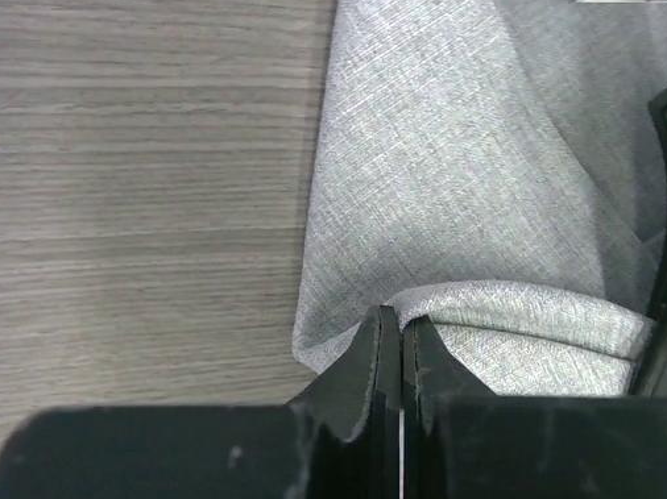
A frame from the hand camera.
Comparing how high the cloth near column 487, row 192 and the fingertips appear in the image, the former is higher.
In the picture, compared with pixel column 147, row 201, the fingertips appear lower.
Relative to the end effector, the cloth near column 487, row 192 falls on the right.
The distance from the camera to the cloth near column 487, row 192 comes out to 18.8 cm.
